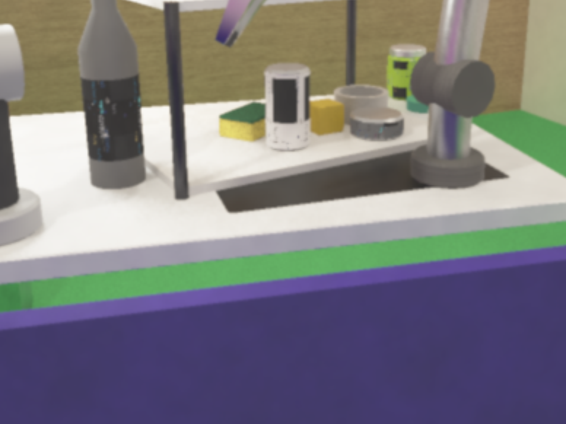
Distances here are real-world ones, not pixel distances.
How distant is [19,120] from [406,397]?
39.67 inches

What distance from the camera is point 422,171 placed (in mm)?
966

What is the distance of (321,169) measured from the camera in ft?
3.395

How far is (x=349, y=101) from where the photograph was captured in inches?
46.43

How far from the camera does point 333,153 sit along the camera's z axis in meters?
1.060

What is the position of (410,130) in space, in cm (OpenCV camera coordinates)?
(20.7, -13.2, 116.3)

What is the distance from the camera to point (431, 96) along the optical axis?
3.078ft

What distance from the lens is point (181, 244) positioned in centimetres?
82.6

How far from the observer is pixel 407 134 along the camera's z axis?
3.746 ft

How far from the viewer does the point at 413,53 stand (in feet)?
4.430

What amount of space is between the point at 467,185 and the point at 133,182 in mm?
446

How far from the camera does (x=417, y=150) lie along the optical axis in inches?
39.29

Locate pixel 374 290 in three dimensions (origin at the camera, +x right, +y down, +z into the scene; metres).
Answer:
(0.059, 0.050, 0.473)

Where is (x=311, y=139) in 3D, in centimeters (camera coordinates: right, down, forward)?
(4.5, -11.4, 112.7)
